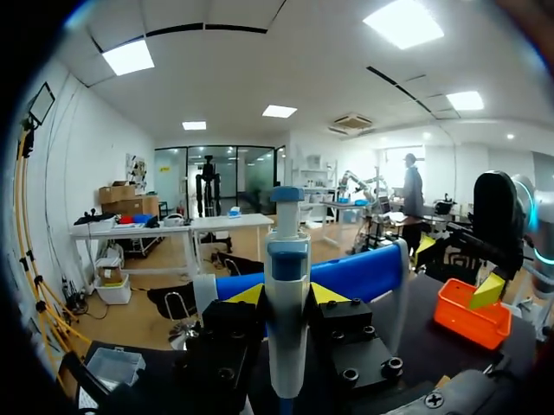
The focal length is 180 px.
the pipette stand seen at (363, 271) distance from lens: 216 millimeters
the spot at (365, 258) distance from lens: 222 millimeters
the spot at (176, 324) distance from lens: 1140 millimeters
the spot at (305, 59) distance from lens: 1539 millimeters
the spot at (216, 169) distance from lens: 5279 millimeters
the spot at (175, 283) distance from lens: 1792 millimeters
